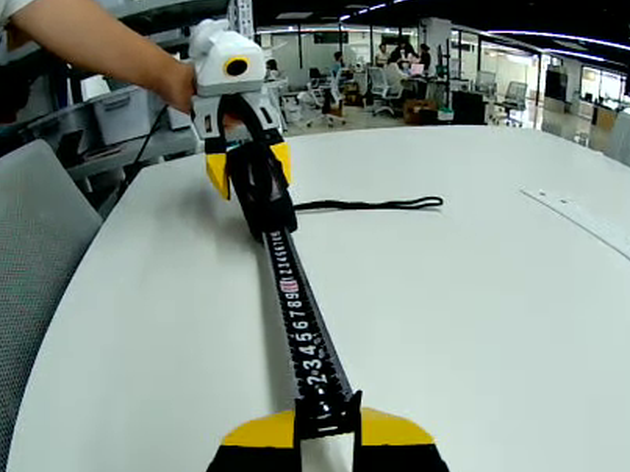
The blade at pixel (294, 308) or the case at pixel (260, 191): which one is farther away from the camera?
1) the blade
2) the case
2

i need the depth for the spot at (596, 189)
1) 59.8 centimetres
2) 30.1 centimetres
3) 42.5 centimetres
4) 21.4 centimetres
3

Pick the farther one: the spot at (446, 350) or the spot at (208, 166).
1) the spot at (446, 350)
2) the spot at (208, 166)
2

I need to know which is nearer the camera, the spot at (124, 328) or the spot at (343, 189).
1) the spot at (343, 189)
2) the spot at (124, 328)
2

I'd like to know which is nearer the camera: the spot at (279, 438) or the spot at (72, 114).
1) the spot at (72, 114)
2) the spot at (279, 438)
2

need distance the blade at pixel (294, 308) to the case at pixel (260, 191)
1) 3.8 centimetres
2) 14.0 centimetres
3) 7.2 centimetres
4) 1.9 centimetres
2

